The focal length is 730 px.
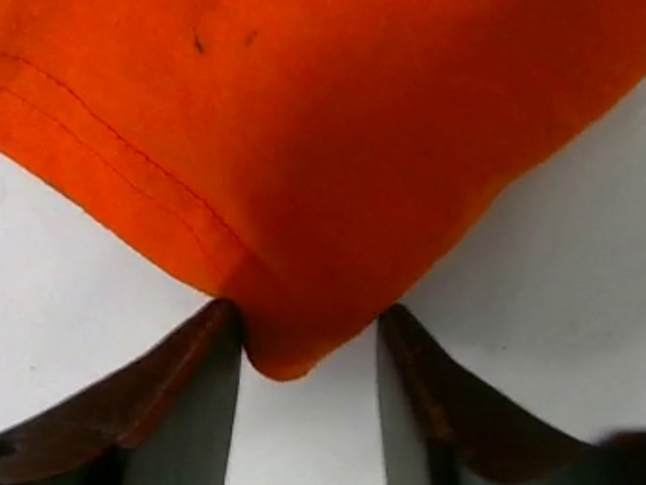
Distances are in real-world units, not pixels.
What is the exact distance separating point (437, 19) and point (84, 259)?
4.09 inches

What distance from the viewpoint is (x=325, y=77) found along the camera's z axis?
11.5 cm

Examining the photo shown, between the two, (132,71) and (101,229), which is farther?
(101,229)

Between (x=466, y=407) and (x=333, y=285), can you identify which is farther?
(x=333, y=285)

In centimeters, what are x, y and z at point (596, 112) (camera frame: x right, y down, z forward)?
(4.1, -1.9, 10.7)

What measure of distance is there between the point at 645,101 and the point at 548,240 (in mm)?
30

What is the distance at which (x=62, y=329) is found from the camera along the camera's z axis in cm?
18.5

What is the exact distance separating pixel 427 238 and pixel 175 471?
0.06 metres

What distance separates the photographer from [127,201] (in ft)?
0.48

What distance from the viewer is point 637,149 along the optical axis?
0.12 meters

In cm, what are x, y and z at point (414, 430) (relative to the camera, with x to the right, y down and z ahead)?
(1.2, 2.3, 9.1)

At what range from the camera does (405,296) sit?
0.482 feet

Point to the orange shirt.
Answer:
[362,0]

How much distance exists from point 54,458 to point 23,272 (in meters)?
0.12

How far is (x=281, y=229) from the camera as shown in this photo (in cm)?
13.2

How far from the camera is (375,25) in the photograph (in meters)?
0.11

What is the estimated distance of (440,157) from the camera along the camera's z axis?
116 millimetres
